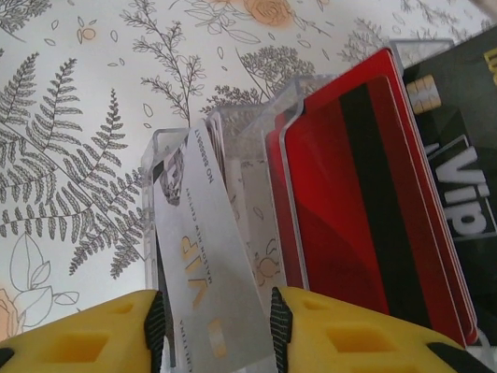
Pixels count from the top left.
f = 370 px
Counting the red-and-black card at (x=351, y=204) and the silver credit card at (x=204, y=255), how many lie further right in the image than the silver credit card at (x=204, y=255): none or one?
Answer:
one
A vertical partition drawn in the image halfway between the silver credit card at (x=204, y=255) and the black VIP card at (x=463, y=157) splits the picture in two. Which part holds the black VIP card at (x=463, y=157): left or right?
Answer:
right
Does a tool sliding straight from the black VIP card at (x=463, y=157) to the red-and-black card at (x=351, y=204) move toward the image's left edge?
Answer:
yes
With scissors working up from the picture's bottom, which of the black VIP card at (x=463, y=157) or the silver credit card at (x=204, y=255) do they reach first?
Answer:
the silver credit card
